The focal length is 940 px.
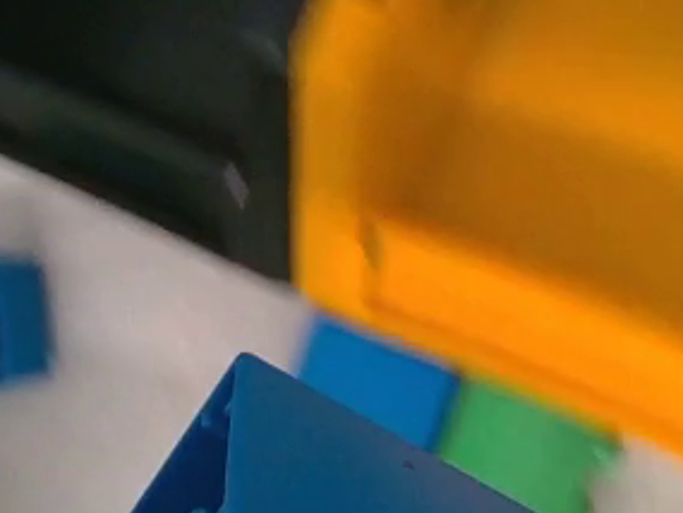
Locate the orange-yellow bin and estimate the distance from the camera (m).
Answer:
(638,236), 0.205 m

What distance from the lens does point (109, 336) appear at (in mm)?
238

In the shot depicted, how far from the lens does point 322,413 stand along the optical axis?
0.093m

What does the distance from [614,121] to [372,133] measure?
0.235ft

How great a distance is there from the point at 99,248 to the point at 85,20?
0.059 m

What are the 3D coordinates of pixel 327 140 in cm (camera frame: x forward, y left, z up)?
(15.4, 0.2, 1.9)

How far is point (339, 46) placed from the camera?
0.468 feet

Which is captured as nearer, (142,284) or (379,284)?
(379,284)

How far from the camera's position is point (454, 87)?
20.2cm

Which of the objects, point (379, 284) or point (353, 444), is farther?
point (379, 284)

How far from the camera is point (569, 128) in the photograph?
0.683 feet

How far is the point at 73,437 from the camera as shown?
0.240m

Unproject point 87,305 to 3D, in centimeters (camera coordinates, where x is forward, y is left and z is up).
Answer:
(24.0, 6.5, -1.3)

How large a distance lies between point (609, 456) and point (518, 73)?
0.085m

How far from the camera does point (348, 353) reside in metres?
0.190

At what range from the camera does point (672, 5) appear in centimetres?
20.3

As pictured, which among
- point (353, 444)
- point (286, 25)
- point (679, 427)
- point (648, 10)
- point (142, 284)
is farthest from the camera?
point (142, 284)

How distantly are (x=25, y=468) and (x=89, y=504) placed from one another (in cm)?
2.1
